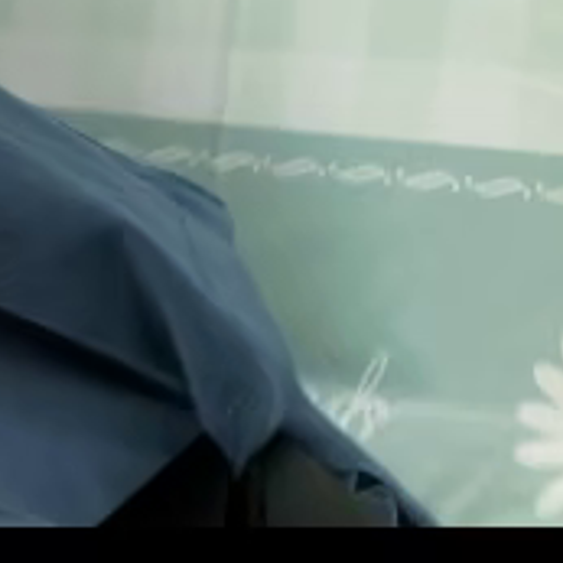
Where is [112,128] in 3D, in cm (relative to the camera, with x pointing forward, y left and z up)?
(41.6, 9.5, 8.6)

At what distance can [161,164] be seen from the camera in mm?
414

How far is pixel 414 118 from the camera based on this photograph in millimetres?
404

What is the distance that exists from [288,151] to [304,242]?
0.166 ft

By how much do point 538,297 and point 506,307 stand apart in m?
0.017

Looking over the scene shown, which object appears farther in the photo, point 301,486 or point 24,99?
point 24,99

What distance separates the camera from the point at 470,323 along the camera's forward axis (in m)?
0.402

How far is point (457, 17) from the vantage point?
0.403 metres

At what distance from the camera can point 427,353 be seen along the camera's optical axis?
0.404 meters

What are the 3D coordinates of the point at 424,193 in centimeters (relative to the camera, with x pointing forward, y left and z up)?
(40.3, -7.6, 4.7)

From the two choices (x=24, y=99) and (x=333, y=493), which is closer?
(x=333, y=493)

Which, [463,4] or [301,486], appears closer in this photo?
[301,486]

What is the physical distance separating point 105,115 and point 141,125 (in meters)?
0.021

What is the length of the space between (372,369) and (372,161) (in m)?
0.112

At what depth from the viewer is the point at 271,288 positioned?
410 millimetres

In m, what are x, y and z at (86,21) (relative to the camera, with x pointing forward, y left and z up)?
(0.417, 0.110, 0.147)

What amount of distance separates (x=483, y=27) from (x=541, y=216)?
104 mm

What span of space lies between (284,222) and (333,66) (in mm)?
88

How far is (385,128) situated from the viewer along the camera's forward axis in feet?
1.329

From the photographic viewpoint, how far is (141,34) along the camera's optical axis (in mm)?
415

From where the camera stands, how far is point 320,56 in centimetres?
40.8
